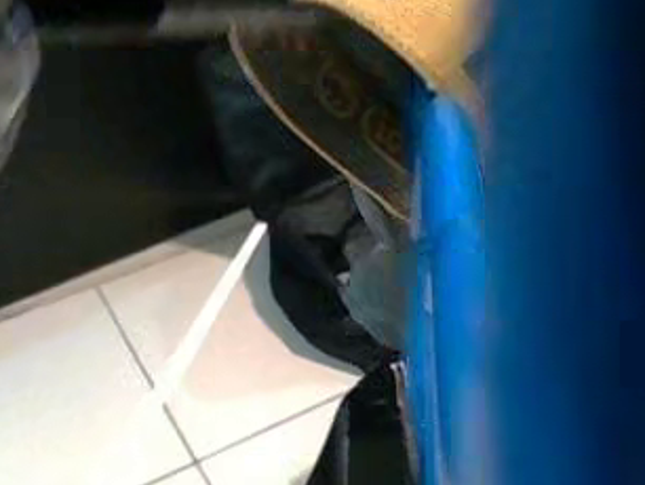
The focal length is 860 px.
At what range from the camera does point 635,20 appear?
0.052m

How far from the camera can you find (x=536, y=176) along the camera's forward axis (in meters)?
0.058

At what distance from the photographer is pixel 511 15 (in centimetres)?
5.9

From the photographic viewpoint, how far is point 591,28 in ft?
0.177

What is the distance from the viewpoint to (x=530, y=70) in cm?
5.8

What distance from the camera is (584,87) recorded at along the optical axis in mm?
55

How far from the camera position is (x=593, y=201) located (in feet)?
0.179
